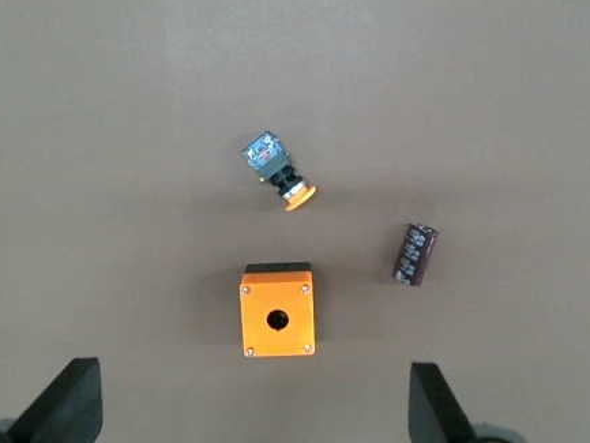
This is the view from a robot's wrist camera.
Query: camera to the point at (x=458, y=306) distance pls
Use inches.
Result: The camera is 23.5 in from the point at (x=458, y=306).
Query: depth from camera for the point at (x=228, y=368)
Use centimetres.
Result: That's 61.8 cm.
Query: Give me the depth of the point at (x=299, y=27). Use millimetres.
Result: Its depth is about 523 mm.
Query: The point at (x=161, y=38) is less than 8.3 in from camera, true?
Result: nope
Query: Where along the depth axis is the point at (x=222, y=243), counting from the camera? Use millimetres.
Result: The point at (x=222, y=243) sits about 580 mm away.
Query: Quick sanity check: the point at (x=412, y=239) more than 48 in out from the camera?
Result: nope
